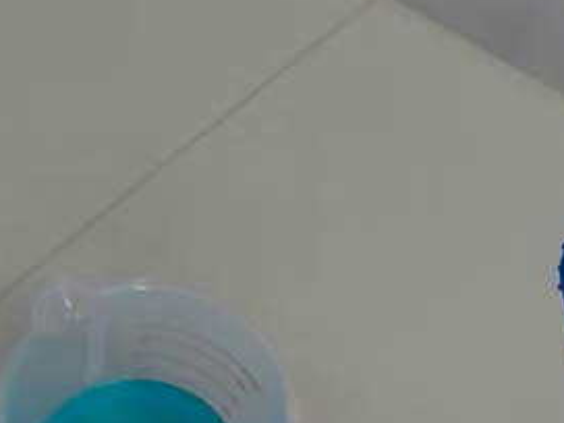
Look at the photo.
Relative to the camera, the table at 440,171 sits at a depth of 46.5cm.
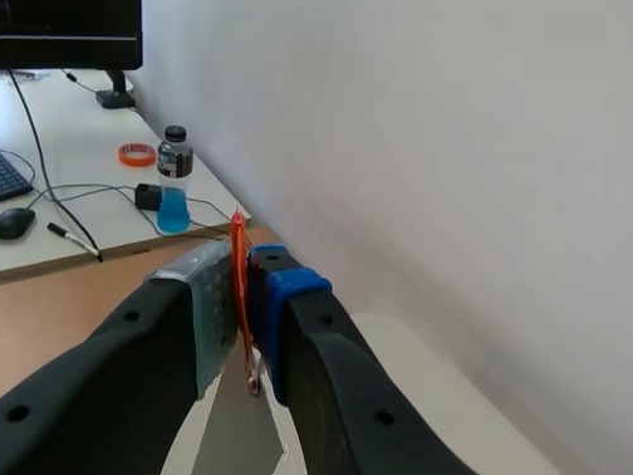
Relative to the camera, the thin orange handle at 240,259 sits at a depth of 12.0cm.
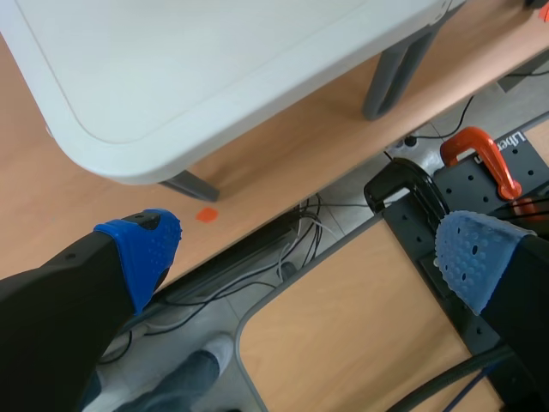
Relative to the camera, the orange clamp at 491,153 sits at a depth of 38.4cm.
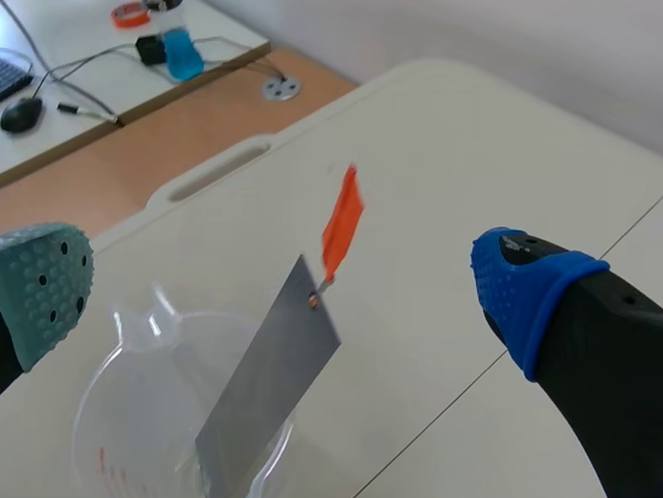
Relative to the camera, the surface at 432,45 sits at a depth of 67.5cm.
